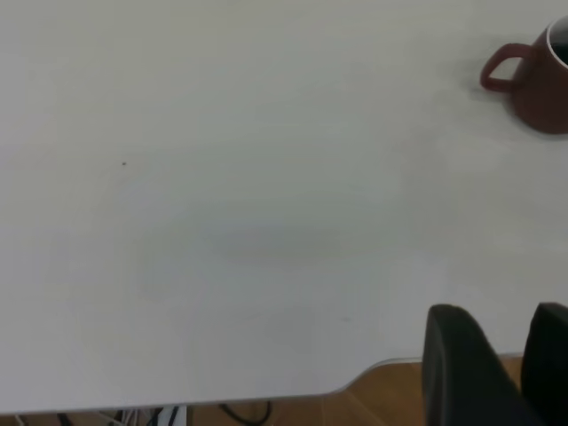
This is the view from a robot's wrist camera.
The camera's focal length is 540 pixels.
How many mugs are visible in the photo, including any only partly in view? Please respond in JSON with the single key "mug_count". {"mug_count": 1}
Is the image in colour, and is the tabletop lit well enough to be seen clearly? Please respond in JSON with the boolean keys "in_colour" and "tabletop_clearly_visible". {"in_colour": true, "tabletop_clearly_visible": true}
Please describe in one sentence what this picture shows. The picture shows a mostly bare, pale tabletop viewed from above, with a dark reddish-brown mug partly visible at the upper right, black gripper fingers at the lower right, and a brown floor with some cables below the table's edge.
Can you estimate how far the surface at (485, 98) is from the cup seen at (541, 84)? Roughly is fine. 3 inches or so.
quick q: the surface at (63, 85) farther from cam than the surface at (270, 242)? Yes
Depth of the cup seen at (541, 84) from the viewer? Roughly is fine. Somewhere near 20 inches.
